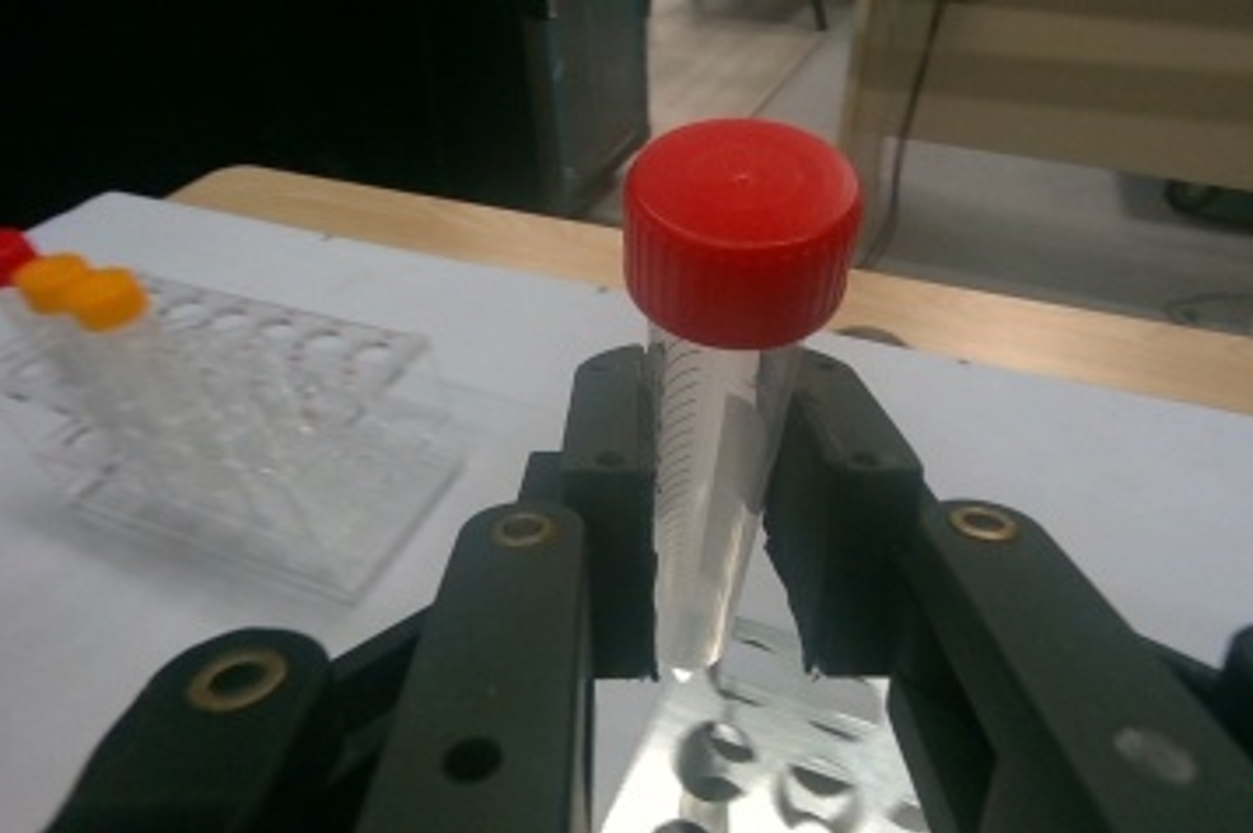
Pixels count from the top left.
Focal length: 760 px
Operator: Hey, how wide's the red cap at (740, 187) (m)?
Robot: I'd put it at 0.019 m.
